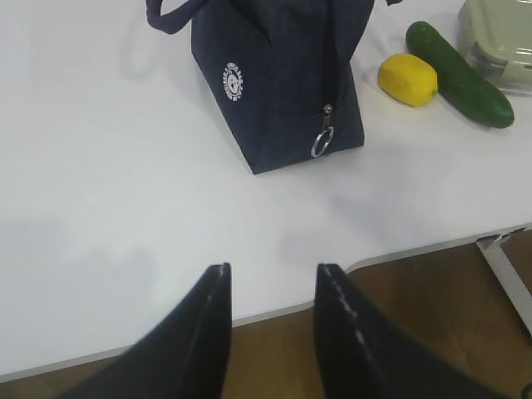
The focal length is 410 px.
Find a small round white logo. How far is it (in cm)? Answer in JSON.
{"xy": [233, 81], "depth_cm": 36.4}
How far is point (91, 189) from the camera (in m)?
0.37
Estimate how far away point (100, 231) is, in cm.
34.9
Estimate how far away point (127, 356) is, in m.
0.07
